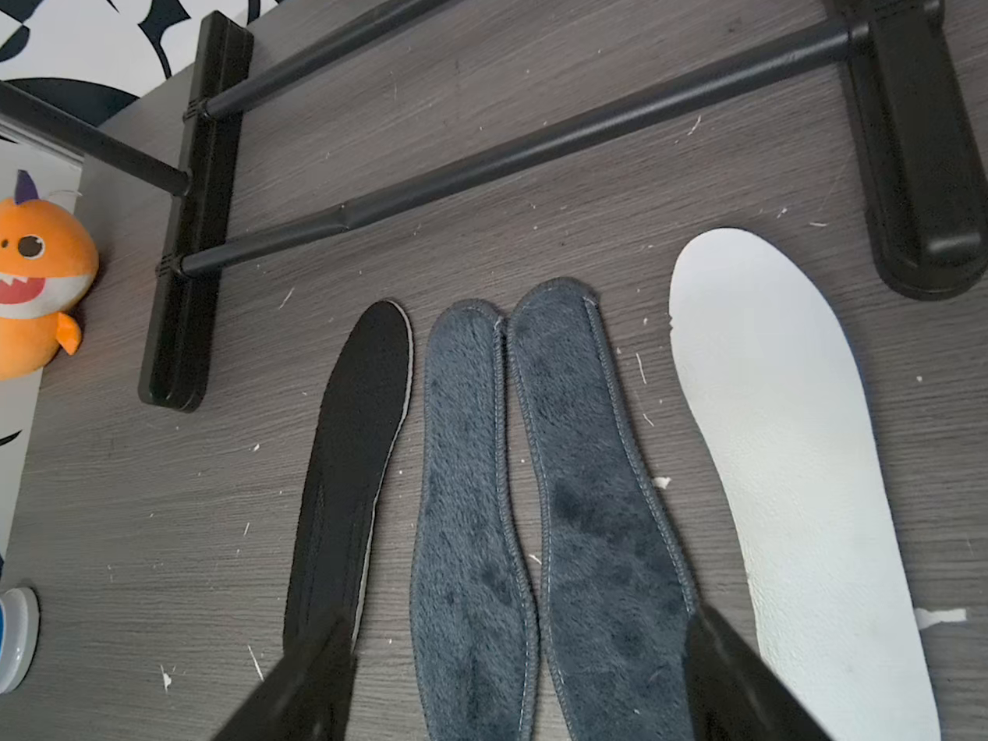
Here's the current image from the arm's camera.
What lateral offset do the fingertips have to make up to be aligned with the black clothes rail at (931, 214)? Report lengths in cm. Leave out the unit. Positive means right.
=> 15.5
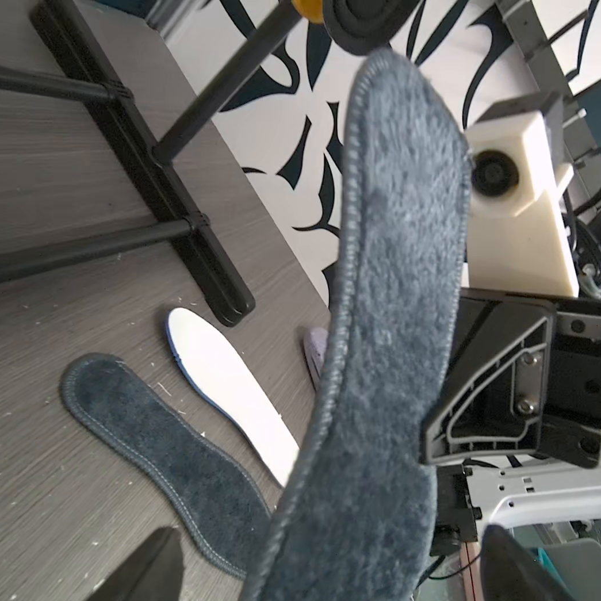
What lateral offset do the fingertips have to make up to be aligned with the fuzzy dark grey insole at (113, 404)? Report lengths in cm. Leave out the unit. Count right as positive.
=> -17.1
